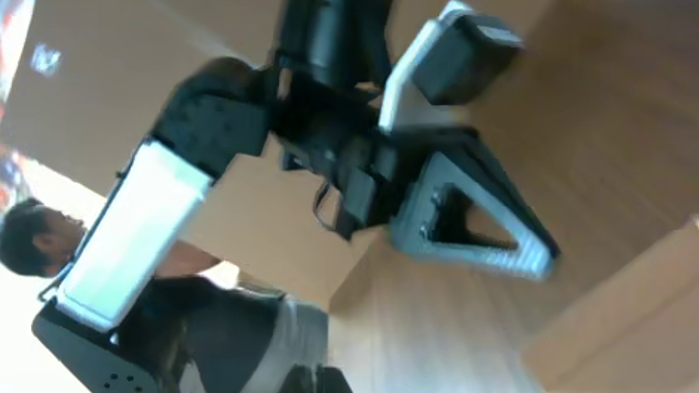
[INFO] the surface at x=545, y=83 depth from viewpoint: 27.1 in
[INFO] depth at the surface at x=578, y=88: 24.3 in
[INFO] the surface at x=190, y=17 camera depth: 29.7 in
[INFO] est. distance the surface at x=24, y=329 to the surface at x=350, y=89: 87.7 in
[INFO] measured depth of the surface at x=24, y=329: 76.2 in
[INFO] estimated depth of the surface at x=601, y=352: 12.0 in
